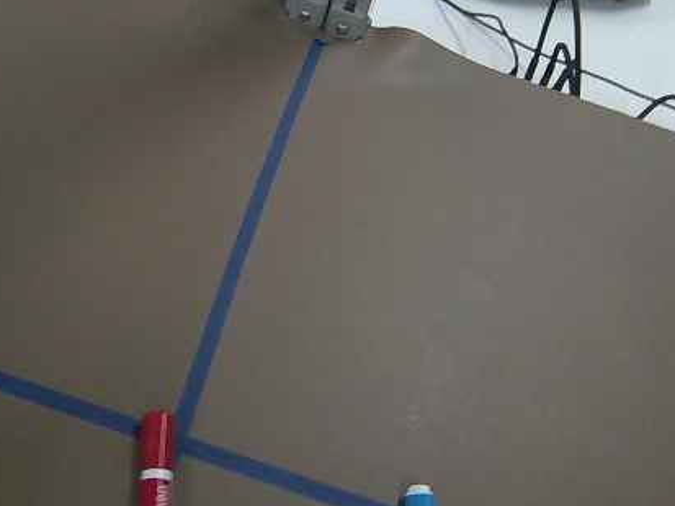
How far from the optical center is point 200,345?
43.6 cm

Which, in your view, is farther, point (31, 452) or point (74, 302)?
point (74, 302)

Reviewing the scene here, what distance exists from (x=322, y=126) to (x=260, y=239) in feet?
0.388

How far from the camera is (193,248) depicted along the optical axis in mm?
472

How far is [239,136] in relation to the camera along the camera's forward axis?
53.6 cm

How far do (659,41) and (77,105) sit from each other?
0.717 m

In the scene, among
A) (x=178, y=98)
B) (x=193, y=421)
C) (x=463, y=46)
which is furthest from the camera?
(x=463, y=46)

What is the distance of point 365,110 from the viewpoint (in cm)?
58.4

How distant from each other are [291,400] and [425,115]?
0.270 m

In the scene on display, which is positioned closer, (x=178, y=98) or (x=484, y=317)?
(x=484, y=317)

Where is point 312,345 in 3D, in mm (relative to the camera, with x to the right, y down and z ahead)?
(-15, 55, 457)

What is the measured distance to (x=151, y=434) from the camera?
15.23 inches

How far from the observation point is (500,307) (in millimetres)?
511

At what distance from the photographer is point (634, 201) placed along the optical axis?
604 mm

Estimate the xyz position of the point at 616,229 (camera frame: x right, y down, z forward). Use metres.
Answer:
(0.204, -0.018, 0.581)

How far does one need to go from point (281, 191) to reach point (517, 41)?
1.503ft

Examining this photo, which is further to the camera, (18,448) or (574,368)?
(574,368)

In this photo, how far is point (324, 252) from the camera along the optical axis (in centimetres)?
49.8

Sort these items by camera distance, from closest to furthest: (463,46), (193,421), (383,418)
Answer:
(193,421), (383,418), (463,46)

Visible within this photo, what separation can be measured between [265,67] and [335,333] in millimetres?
233

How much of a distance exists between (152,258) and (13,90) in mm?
166

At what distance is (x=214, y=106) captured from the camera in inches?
21.49

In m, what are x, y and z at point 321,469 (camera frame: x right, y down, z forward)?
(-0.009, 0.117, 0.416)
